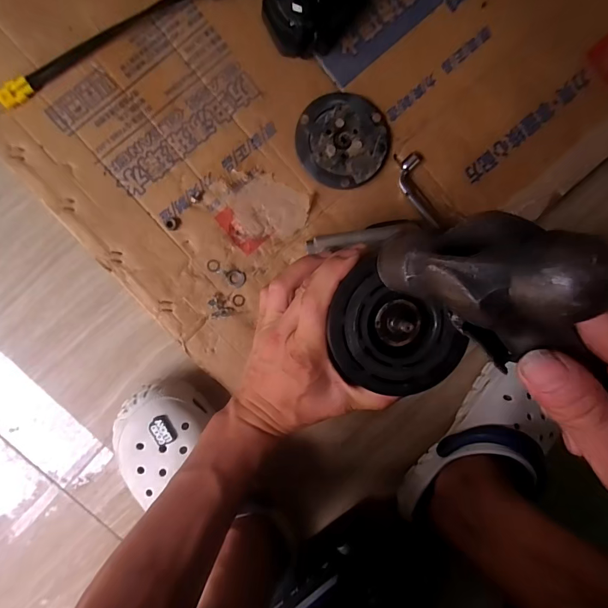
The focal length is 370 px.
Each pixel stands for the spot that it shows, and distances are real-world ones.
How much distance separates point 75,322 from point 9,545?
26.6cm

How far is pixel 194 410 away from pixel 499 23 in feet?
1.775

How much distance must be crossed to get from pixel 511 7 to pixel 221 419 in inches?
20.66

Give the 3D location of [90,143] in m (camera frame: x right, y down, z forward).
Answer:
(-0.223, -0.168, 0.393)

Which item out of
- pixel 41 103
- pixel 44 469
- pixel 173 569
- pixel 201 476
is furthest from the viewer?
pixel 44 469

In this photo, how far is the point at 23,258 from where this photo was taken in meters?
0.406

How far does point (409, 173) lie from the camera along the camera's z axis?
1.404 feet

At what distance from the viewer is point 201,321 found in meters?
0.422

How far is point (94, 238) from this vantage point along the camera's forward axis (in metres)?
0.396

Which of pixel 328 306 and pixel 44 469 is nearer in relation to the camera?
pixel 328 306

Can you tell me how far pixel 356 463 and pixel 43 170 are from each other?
1.597ft

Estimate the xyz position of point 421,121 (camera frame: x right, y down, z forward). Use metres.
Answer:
(0.133, -0.206, 0.425)

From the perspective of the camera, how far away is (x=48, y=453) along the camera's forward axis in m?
0.426

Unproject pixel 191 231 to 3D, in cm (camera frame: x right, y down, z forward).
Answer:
(-12.4, -8.0, 41.3)

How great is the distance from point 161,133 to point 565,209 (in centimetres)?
48.1

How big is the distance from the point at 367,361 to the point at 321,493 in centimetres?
27.6

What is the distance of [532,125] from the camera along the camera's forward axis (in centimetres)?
43.4

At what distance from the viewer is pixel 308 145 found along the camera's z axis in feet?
1.338

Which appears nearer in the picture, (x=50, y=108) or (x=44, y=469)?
(x=50, y=108)

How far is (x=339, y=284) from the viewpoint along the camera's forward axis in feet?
0.834

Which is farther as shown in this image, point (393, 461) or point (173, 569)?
point (393, 461)

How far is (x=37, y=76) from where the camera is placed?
1.232 feet

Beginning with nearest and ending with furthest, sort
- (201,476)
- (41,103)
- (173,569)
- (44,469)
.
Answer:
(173,569) < (201,476) < (41,103) < (44,469)
